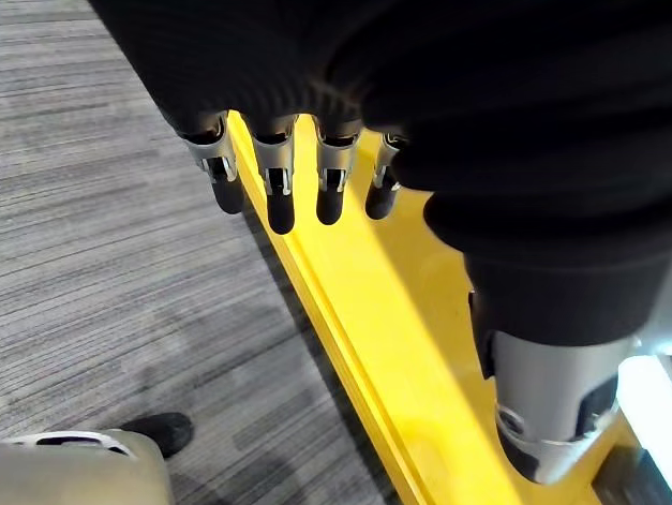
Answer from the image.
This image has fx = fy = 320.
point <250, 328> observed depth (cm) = 59.2
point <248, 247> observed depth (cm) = 64.3
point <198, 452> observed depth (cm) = 50.3
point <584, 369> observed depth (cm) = 7.1
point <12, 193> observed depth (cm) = 53.6
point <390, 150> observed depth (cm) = 12.2
